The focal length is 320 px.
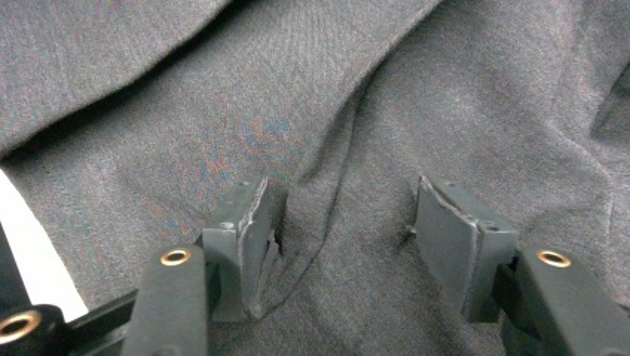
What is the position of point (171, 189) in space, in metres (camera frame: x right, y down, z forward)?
(-0.049, 0.004, 0.111)

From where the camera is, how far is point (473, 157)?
0.112 metres

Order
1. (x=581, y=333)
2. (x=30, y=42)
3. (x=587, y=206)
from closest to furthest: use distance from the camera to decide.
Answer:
(x=581, y=333) → (x=587, y=206) → (x=30, y=42)

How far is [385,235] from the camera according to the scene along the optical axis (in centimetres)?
10.4

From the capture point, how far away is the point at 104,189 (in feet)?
0.373

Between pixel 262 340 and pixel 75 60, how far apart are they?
0.454 ft

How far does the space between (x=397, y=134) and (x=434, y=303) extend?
0.058 m

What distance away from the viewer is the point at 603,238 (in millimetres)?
93

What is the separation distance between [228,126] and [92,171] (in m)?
0.052

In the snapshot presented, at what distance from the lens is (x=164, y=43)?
13.3 centimetres

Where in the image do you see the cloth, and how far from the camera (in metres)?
(297, 97), 0.118 metres

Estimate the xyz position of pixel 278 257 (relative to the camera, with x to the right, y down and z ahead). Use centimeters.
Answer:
(-1.2, 2.6, 10.6)

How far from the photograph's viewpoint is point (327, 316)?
98 millimetres

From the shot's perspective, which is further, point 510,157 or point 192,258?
point 510,157

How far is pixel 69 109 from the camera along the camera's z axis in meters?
0.122

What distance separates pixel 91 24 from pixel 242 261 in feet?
0.505

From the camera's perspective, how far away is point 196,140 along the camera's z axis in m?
0.117

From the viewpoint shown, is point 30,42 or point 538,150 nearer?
point 538,150
